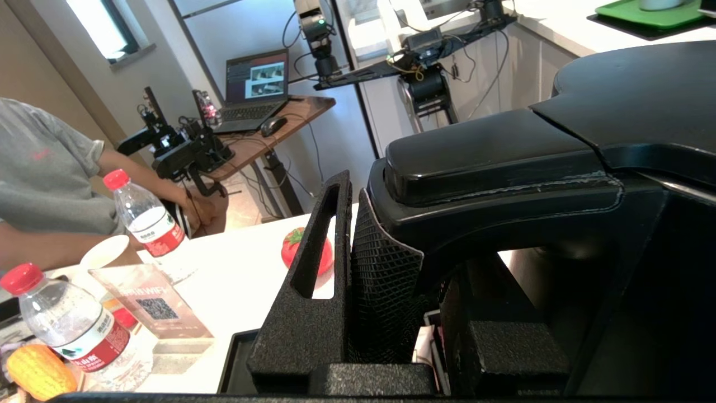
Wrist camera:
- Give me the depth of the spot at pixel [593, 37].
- The distance between the lens and the spot at pixel [593, 37] is 915 mm.
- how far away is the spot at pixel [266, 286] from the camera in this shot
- The distance between the camera and the spot at pixel [266, 286] comes out to 565 mm.
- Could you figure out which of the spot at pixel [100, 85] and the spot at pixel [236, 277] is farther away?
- Ranking the spot at pixel [100, 85] and the spot at pixel [236, 277] by depth, the farther comes out as the spot at pixel [100, 85].
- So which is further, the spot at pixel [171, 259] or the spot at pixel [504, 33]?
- Given the spot at pixel [171, 259] and the spot at pixel [504, 33], the farther one from the lens is the spot at pixel [504, 33].
